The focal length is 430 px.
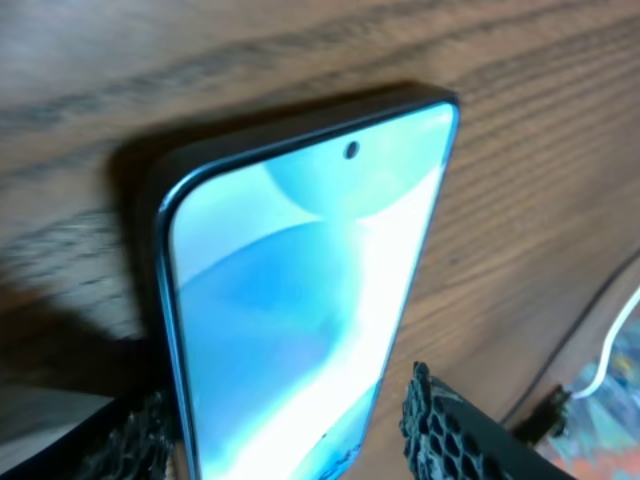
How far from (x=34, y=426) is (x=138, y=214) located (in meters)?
0.045

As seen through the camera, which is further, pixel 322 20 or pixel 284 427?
pixel 284 427

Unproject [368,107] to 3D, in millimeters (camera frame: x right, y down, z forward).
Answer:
(9, -25, 82)

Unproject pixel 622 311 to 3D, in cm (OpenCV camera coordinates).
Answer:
(39.9, 9.5, 59.4)

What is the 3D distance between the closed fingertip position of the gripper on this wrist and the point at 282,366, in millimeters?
8

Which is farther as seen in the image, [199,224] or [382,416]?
[382,416]

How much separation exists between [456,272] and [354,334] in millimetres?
59

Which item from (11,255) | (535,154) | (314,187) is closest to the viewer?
(11,255)

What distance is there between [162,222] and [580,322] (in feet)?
1.481

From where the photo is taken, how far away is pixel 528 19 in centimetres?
10.8

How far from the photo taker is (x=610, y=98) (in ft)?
0.556

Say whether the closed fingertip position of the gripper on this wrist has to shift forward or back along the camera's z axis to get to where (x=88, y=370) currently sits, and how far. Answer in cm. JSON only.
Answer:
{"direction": "back", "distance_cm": 1.9}

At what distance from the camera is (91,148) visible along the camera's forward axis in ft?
0.187

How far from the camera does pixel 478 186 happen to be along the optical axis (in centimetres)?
13.6

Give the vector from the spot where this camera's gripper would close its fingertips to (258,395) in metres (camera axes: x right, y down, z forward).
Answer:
(-0.008, 0.003, 0.007)

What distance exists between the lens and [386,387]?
177 mm

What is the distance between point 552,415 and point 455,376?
462 millimetres

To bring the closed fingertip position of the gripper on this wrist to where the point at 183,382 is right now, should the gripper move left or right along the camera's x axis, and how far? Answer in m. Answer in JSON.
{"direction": "left", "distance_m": 0.019}

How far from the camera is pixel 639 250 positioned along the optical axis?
412mm

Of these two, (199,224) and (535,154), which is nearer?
(199,224)

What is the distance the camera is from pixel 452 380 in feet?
0.766

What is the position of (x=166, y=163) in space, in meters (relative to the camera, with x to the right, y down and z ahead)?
(-0.023, -0.011, 0.063)

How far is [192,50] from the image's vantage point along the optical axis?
2.33 inches

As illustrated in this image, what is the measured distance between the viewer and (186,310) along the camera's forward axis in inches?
2.77

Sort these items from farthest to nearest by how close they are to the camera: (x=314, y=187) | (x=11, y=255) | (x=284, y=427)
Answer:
(x=284, y=427), (x=314, y=187), (x=11, y=255)

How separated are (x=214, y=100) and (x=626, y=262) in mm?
437

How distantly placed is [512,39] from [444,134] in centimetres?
3.4
